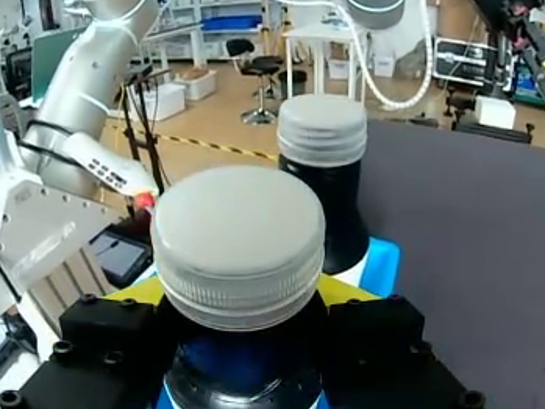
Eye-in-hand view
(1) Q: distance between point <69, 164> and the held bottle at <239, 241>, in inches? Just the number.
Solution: 18.1
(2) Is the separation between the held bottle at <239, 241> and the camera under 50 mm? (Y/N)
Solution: N
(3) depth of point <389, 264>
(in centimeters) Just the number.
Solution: 24.5
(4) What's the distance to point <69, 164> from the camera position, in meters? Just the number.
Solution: 0.425
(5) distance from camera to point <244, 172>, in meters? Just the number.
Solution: 0.093
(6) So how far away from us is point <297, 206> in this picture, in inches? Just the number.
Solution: 3.3
